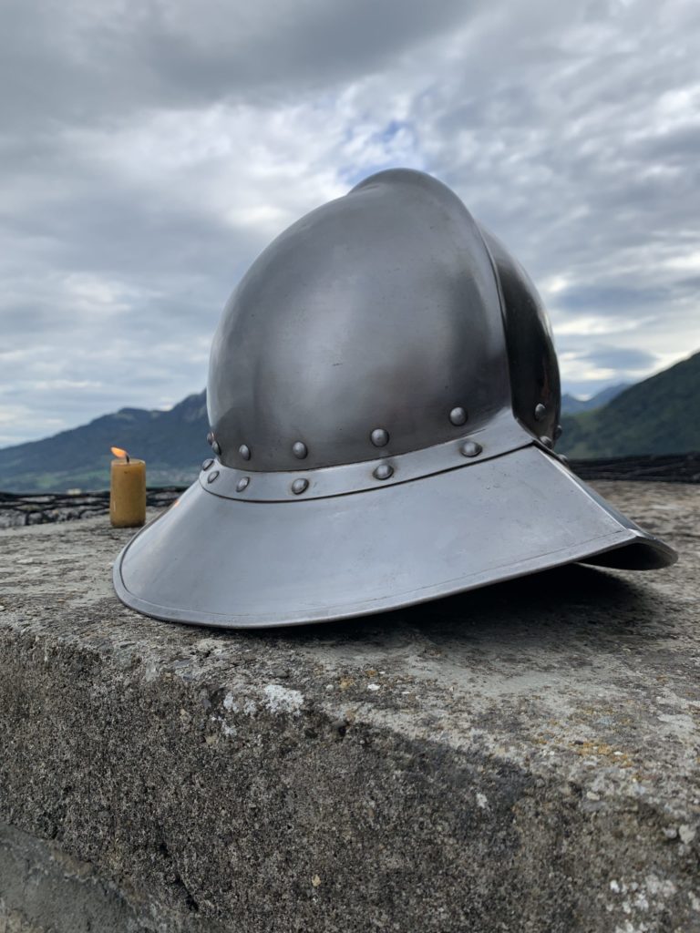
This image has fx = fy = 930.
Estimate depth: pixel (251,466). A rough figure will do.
roughly 0.64 meters
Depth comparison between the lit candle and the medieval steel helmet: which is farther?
the lit candle
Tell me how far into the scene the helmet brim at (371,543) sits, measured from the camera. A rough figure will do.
roughly 0.55 meters
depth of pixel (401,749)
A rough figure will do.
roughly 0.44 meters
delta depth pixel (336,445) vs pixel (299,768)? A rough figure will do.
roughly 0.13 meters
